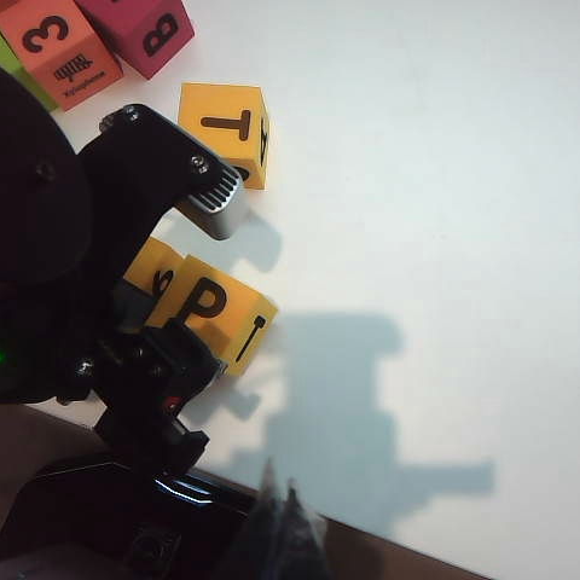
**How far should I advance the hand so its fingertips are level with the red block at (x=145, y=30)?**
342 mm

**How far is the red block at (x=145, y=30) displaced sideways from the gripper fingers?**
124 mm to the left

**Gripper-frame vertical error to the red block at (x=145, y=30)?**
35 mm up

